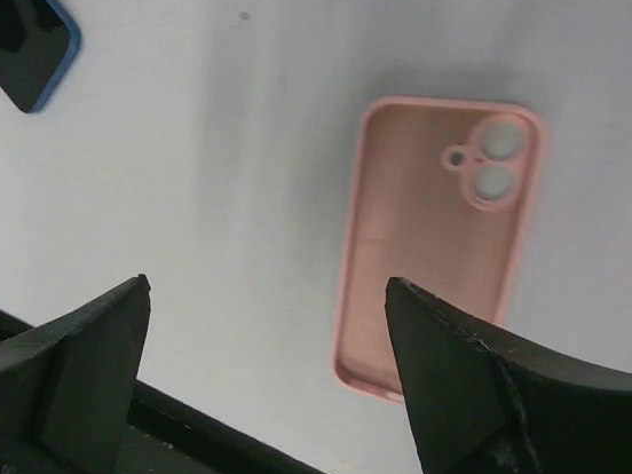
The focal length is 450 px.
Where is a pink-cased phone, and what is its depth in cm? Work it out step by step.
Position in the image: (447, 167)
Edges: (348, 234), (516, 263)
Size in pixels = √((516 − 348)² + (263 − 234)²) = 170 px
True size ≈ 7.8 cm
Depth = focal length × true size / size in pixels = 450 × 7.8 / 170 = 20.6 cm
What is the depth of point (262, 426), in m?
0.286
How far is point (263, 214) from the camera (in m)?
0.246
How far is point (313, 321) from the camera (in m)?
0.251
